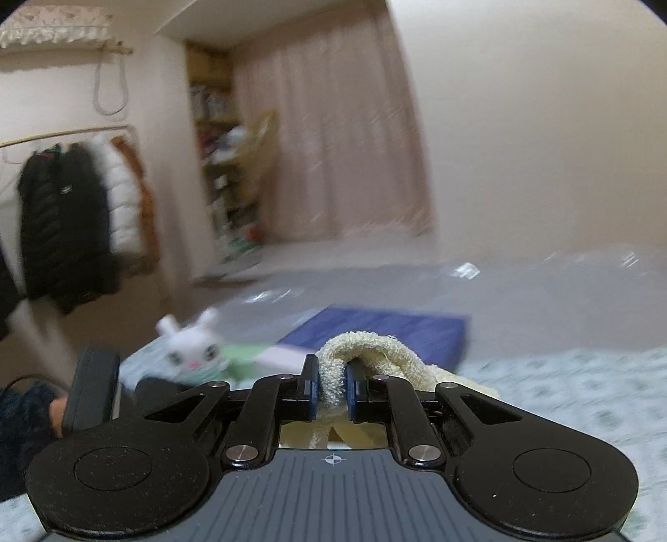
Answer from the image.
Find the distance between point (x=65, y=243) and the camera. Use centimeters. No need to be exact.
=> Approximately 86 centimeters
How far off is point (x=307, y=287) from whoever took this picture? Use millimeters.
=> Approximately 1155 millimeters
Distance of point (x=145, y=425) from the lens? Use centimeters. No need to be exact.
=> Approximately 6 centimeters
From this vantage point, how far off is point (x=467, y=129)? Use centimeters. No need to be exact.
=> Approximately 97 centimeters
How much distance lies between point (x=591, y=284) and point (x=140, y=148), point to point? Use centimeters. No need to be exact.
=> Approximately 220 centimeters
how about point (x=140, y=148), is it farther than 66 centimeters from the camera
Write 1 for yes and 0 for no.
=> 1
